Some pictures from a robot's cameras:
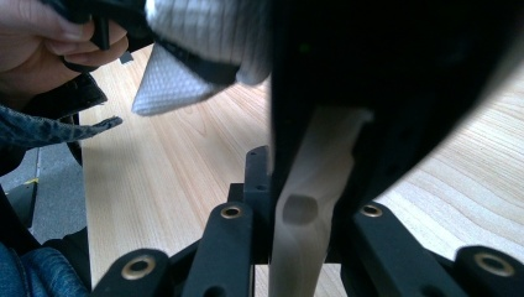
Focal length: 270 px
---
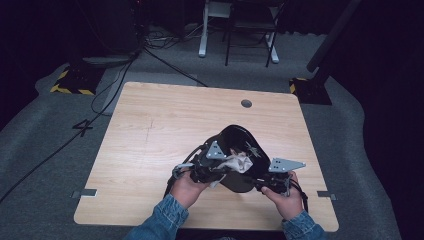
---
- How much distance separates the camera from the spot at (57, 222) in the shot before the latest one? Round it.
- 114 cm
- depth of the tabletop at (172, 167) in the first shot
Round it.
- 25 cm
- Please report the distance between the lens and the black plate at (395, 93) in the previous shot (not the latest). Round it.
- 4 cm
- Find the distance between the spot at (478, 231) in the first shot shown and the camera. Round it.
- 16 cm
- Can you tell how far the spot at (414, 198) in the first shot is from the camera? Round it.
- 18 cm
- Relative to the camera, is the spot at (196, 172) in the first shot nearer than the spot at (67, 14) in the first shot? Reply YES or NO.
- NO
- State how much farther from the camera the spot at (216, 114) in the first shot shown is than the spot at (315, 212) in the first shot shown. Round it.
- 23 cm
